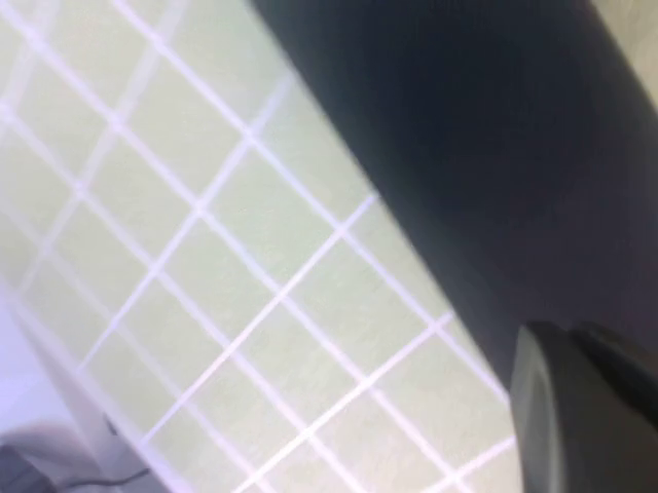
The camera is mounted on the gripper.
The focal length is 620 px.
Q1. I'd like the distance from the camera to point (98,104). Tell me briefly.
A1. Its depth is about 262 millimetres.

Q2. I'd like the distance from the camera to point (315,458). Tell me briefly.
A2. Its depth is about 271 millimetres.

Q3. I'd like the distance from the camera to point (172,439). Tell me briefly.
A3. Its depth is about 305 millimetres.

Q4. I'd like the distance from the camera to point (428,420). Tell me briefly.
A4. Its depth is about 241 millimetres.

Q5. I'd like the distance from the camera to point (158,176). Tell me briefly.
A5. Its depth is about 259 millimetres.

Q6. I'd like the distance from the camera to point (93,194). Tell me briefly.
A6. Its depth is about 279 millimetres.

